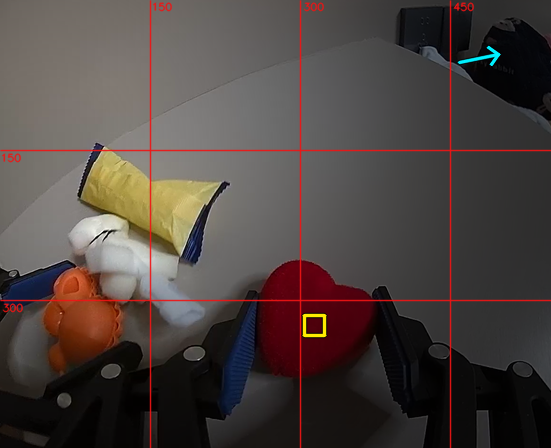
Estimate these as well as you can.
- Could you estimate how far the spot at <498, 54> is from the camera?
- 11.2 inches.
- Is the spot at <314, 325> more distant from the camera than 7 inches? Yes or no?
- No.
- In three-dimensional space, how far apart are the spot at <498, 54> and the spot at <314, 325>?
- 18.4 inches.
